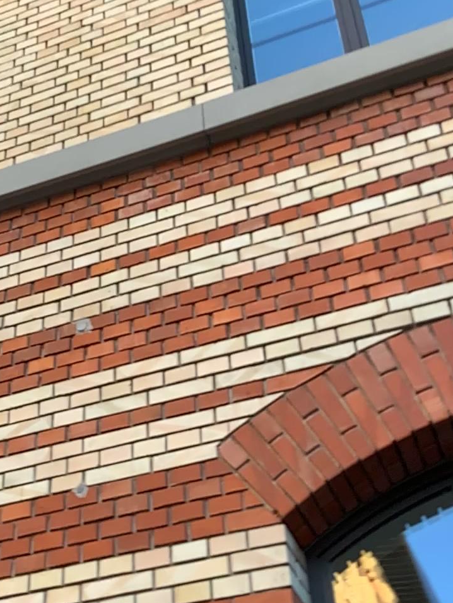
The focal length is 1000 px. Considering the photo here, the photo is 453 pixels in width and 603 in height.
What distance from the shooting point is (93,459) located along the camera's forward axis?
3.55m

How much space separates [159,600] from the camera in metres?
3.14

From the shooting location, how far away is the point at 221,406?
11.5 feet

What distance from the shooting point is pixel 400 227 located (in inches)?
149

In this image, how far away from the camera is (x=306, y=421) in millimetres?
3390

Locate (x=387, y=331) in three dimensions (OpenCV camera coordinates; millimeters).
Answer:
(553, 104, 3508)

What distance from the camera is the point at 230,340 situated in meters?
3.68

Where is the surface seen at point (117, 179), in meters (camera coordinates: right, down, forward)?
(-0.49, -0.54, 4.44)

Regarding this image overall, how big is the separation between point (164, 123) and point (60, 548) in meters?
1.98

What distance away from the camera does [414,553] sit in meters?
4.06

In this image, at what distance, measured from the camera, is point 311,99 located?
14.1 ft

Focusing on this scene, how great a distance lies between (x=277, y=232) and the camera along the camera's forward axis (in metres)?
3.94

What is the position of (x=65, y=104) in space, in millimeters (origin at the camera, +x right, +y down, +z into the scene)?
(-795, -972, 4897)
